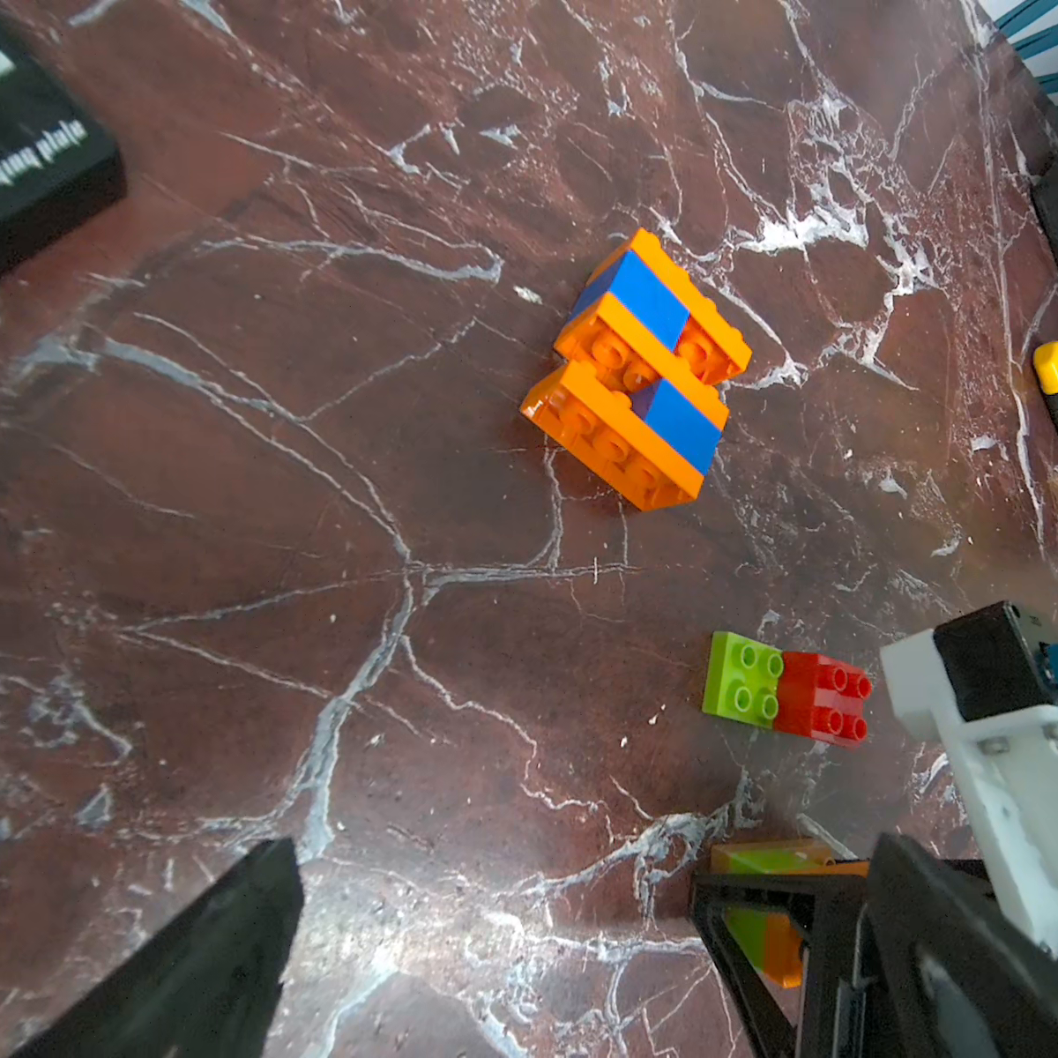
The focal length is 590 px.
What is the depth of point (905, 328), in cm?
35.4
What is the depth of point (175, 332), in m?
0.160
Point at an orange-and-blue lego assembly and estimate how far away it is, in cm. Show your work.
Pixel: (634, 409)
Endpoints: (582, 460), (711, 302)
Size in the image = sqrt((711 - 582)^2 + (460 - 302)^2) = 204 px
Physical size: about 7.5 cm
Depth = focal length * physical size / size in the image = 590 * 7.5 / 204 = 21.7 cm
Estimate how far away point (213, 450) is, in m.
0.162
